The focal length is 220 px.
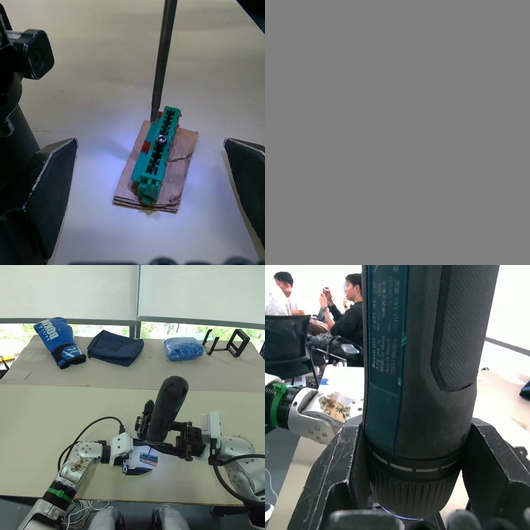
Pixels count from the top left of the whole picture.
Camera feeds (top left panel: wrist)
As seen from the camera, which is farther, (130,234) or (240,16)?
(240,16)

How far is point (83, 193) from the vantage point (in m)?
0.094

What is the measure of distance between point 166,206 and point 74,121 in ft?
0.226

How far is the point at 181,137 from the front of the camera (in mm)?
112

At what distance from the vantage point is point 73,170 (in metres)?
0.102

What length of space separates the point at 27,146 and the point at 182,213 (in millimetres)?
72

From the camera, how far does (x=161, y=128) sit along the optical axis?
4.07 inches

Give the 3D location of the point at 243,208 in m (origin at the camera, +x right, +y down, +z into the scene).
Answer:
(0.046, 0.031, 0.088)

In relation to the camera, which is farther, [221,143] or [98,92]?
[98,92]

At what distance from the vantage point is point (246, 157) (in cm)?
8.4

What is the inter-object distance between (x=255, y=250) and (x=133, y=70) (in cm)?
13.0

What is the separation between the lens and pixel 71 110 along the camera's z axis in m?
0.131

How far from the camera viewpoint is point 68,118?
0.126 meters

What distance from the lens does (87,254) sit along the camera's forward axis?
0.077m

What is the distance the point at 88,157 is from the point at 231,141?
6.8 cm

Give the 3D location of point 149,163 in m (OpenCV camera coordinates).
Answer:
(0.007, 0.013, 0.093)

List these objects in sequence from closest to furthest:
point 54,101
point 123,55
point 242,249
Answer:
point 242,249
point 54,101
point 123,55
